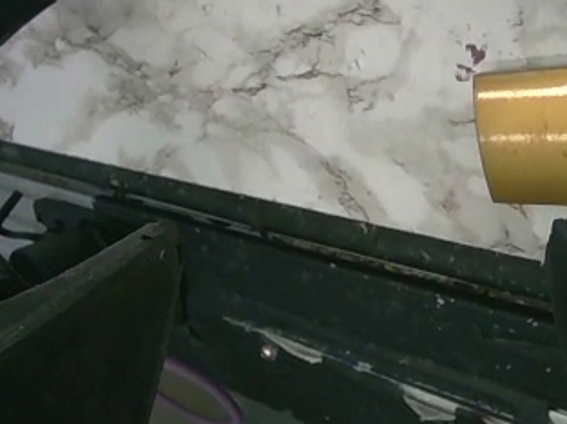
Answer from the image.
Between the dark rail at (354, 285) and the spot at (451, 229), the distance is 8.6 cm.
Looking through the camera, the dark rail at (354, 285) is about 40.6 cm away.
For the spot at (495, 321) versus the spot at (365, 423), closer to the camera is the spot at (495, 321).
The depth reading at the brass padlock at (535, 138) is 26.7 cm.
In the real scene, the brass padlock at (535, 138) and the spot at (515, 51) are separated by 4.0 cm, point to point.
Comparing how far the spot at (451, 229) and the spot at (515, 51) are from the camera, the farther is the spot at (451, 229).
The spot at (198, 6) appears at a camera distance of 41.6 cm.
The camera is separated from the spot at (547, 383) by 33.0 cm.
